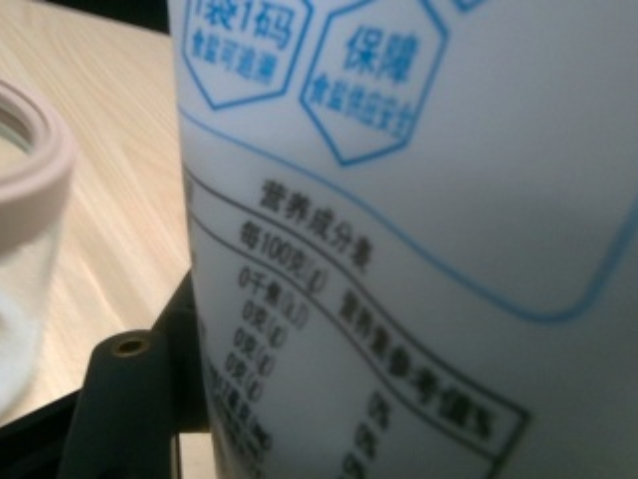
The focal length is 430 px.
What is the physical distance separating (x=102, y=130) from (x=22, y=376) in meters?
0.200

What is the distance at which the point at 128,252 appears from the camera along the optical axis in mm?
221

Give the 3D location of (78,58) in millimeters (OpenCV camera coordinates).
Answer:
(-210, -157, 369)

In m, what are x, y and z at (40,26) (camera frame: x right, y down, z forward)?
(-0.253, -0.194, 0.383)

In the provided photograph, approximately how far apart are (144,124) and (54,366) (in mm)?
227

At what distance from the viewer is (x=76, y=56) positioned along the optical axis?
0.370 m

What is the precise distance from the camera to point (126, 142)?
30.1cm

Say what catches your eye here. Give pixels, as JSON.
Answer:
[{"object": "bag", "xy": [483, 200]}]

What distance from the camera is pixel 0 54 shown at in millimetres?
313

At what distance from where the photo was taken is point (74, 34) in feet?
1.324

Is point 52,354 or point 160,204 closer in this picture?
point 52,354

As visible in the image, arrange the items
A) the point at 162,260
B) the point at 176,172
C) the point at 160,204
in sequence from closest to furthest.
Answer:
1. the point at 162,260
2. the point at 160,204
3. the point at 176,172

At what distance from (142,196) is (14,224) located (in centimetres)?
17.2

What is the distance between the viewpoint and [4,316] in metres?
0.163

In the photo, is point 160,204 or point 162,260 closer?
point 162,260

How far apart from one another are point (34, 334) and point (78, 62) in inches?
11.52

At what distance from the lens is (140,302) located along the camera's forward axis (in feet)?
0.655

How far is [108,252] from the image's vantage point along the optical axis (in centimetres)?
21.4
